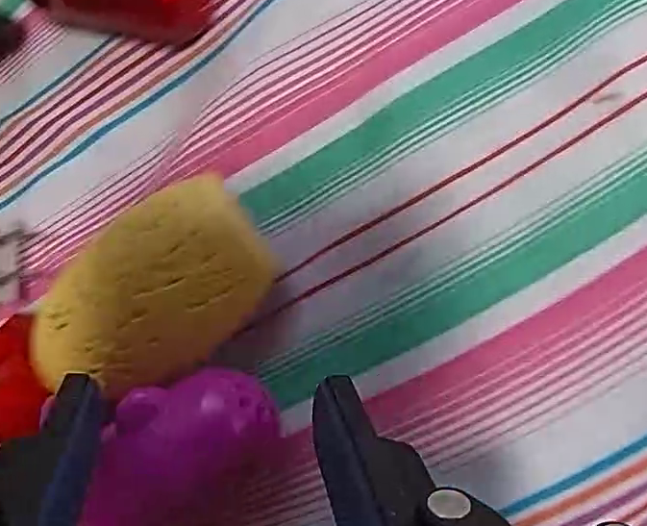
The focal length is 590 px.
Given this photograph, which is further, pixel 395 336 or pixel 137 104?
pixel 137 104

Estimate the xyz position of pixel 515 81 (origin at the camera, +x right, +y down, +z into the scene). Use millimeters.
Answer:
(50, -44, 140)

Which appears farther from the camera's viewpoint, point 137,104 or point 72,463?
point 137,104

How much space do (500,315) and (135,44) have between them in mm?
138

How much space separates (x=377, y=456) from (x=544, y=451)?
0.05 metres

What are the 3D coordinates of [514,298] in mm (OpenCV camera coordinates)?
(46, 9, 135)

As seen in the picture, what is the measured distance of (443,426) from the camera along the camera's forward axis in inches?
5.37

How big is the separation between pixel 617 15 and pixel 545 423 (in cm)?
10.2

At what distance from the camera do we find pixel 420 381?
5.49 inches

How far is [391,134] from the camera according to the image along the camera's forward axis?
14.8cm

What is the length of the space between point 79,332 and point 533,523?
0.403 feet

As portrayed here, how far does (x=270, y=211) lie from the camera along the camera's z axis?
155mm

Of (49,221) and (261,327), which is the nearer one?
(261,327)

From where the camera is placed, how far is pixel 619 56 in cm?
13.1

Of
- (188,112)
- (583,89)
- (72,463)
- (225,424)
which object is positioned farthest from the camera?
(188,112)

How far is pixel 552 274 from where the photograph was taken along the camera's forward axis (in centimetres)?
13.3

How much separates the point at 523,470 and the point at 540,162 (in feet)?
0.24

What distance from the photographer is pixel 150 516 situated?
10.7 cm

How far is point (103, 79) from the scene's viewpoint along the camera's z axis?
17.8cm

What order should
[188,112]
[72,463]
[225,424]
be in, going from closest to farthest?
[72,463] < [225,424] < [188,112]

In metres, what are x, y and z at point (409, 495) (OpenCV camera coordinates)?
(0.015, 0.036, 0.087)

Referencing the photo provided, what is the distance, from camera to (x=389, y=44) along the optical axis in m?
0.15

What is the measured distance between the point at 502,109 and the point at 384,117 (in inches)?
1.21
